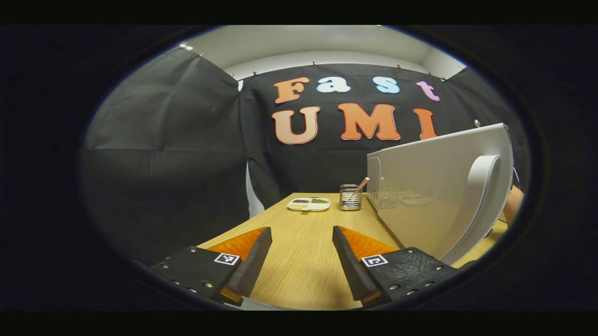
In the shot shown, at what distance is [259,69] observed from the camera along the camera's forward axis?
45.46 inches

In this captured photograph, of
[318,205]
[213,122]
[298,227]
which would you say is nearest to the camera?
[298,227]

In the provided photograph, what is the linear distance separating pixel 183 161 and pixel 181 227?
378mm

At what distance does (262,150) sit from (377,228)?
0.92 meters

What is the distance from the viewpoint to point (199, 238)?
23.40 inches

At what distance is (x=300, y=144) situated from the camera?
3.092 ft

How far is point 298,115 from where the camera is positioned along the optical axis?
0.92 metres

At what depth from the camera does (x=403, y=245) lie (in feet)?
0.68

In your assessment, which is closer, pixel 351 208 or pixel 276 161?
pixel 351 208

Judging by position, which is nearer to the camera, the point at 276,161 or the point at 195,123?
the point at 195,123

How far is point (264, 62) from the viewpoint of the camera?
44.57 inches

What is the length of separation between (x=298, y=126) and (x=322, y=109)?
20.5cm

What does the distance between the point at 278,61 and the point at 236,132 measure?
0.98 meters

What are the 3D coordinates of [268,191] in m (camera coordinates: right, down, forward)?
(-0.222, 0.166, 1.044)

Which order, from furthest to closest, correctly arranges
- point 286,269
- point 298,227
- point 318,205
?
point 318,205 > point 298,227 > point 286,269

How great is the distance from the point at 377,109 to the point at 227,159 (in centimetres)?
103.5

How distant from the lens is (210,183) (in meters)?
0.73

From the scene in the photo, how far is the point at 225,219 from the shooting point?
80.6 centimetres

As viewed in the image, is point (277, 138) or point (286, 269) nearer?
point (286, 269)

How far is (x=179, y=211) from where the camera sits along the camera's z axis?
0.52 meters

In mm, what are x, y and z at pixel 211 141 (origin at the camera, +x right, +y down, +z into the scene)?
(-521, -203, 764)

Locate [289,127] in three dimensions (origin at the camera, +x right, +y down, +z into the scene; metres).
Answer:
(-0.066, -0.331, 0.945)

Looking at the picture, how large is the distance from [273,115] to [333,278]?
1055 millimetres
